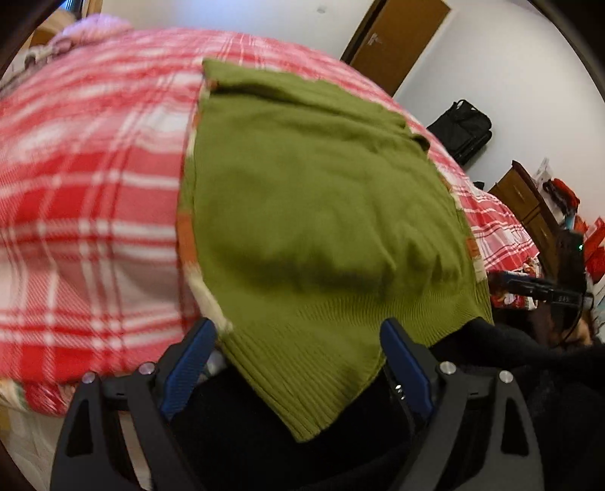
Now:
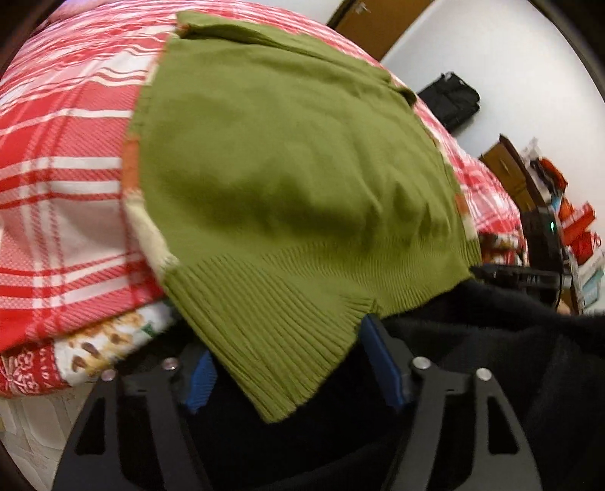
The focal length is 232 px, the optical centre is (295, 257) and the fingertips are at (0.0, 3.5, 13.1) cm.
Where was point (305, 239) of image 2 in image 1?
[330, 296]
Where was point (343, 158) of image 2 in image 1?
[363, 220]
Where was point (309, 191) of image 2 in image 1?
[334, 257]
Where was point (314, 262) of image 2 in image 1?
[338, 314]
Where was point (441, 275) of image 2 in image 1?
[451, 316]
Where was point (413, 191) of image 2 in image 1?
[425, 245]
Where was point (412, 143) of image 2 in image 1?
[425, 193]
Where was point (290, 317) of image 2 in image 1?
[318, 364]
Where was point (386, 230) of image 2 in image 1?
[400, 284]
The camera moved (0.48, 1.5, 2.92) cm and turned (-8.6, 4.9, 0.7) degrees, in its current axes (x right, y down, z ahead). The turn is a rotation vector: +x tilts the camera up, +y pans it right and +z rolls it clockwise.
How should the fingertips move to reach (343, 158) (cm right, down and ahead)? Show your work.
Match in image 1: (363, 220)
Lens distortion: too large to triangulate
Estimated depth ≈ 16.4 cm
Right of the camera ≈ 3.7 cm
Down from the camera ≈ -7.6 cm
From the fingertips = (right, down, depth) - fingertips = (3.7, -7.6, 16.4) - (0.0, 3.5, 13.1) = (3.7, -11.1, 3.3) cm
Between the fingers? no
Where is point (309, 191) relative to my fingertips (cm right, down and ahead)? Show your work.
Match in image 1: (334, 257)
Lens distortion: small
With the camera's turn undone = (334, 257) rotated by (8.6, -4.9, -0.7) degrees = (314, 222)
Disparity in y = 222 - 191 = 31 px
Pixels from centre = 222 - 257 = -35 px
Depth = (focal length * move down - pixels from centre * move ahead) / disparity = (232 * 1.5 - (-35) * 2.92) / 31 = (348 - (-102.2)) / 31 = 450.2 / 31 = 14.5 cm
Right of the camera ≈ 0.9 cm
Down from the camera ≈ -4.3 cm
From the fingertips = (right, down, depth) - fingertips = (0.9, -4.3, 14.5) - (0.0, 3.5, 13.1) = (0.9, -7.8, 1.4) cm
Between the fingers? no
